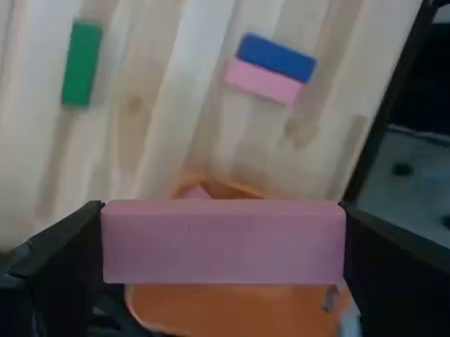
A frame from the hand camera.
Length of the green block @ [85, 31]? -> 7.1 cm.
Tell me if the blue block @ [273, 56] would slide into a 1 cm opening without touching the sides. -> No.
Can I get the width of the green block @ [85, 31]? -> 2.3 cm.
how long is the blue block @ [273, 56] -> 7.6 cm.
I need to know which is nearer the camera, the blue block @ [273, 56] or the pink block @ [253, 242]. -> The pink block.
